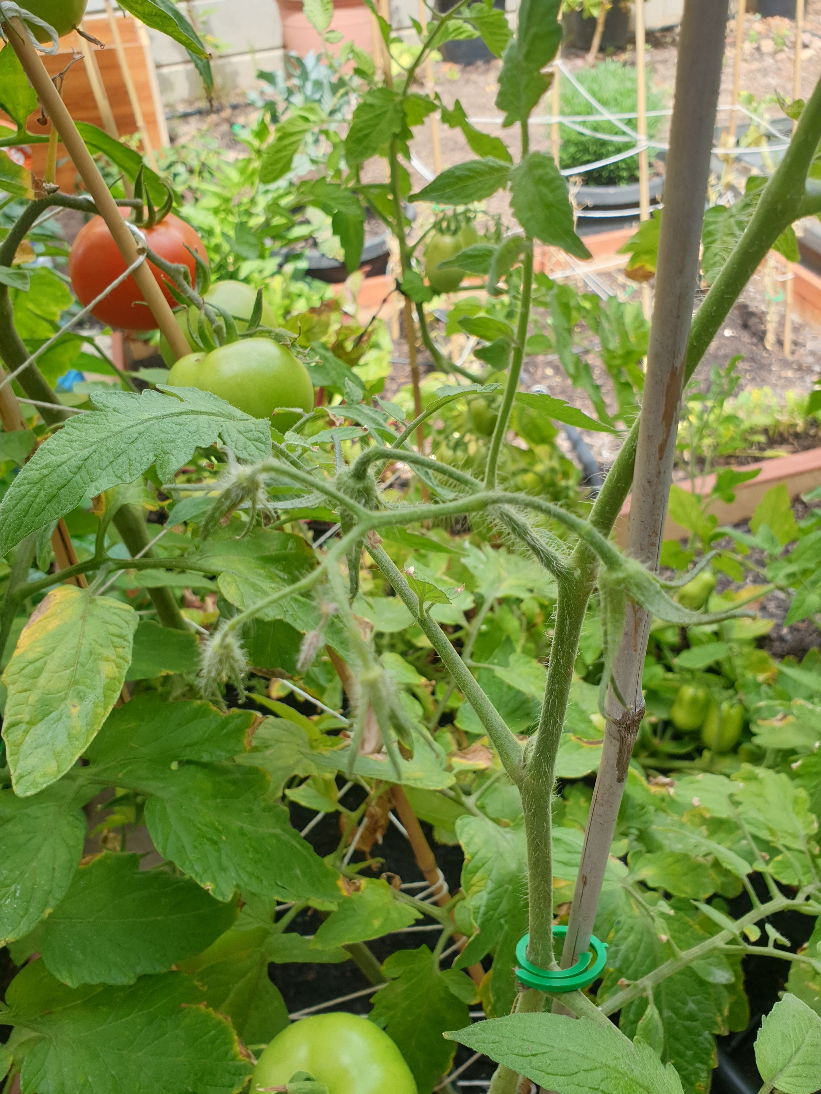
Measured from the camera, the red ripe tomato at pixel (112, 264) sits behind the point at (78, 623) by 9.5 centimeters.
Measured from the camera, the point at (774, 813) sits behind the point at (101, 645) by 10.8 centimeters.
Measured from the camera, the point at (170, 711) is 48.9 centimeters away.
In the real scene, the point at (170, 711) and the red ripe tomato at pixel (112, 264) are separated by 21.3 centimeters, point to point.
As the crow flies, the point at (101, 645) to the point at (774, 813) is 32.3 centimeters.
